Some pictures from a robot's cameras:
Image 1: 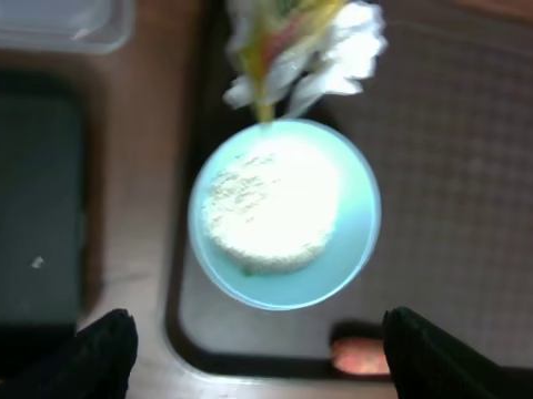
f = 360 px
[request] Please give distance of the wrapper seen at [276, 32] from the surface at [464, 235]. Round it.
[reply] I'd say 9 inches.
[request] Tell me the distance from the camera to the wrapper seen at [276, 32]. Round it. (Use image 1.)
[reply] Its depth is about 9 inches.
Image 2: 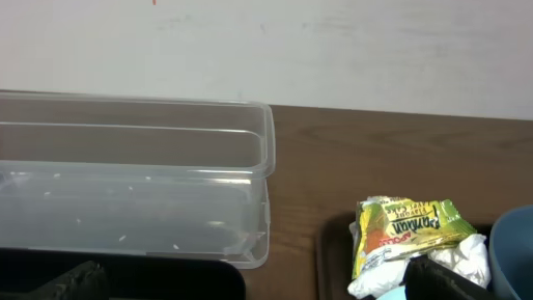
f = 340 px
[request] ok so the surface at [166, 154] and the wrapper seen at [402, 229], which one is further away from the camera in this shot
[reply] The surface at [166, 154] is deeper.
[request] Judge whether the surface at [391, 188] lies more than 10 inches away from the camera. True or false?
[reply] True.
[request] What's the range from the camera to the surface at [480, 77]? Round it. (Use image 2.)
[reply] That's 23 inches.
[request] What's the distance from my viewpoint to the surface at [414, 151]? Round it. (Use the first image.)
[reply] Roughly 11 inches.
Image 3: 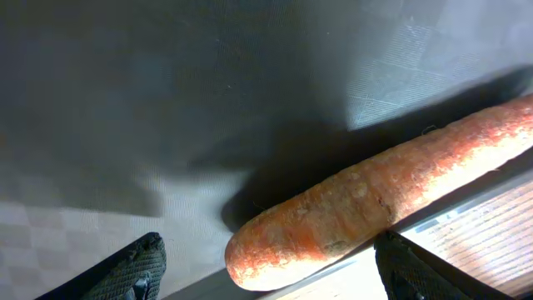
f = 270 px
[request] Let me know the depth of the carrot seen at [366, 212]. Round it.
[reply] The carrot seen at [366, 212] sits about 3 inches away.
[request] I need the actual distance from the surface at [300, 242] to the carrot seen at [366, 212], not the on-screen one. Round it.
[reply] Straight line: 1 inch.
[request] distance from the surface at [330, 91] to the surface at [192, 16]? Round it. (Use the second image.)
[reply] Close to 10 inches.
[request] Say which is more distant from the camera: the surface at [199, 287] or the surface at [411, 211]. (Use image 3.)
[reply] The surface at [199, 287] is further away.
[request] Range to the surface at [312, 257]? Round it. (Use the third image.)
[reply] About 3 inches.
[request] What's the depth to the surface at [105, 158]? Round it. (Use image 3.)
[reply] The depth is 4 inches.
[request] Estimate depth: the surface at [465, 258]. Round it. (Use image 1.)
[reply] About 12 inches from the camera.
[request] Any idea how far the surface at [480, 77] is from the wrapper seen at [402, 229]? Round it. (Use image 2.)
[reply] 17 inches
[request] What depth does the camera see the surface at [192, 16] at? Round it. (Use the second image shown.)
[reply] 22 inches from the camera.
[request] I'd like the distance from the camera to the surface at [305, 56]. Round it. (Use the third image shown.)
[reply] The camera is 3 inches from the surface at [305, 56].
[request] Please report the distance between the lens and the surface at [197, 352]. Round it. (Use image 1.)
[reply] 11 inches, roughly.
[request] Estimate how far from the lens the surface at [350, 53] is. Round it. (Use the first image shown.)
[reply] It's about 9 inches away.
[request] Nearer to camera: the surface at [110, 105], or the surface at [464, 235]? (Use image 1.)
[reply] The surface at [110, 105] is in front.
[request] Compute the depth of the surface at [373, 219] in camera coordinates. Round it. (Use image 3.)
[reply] I'd estimate 3 inches.
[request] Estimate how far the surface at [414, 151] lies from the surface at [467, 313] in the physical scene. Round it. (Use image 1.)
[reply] Somewhere around 6 inches.
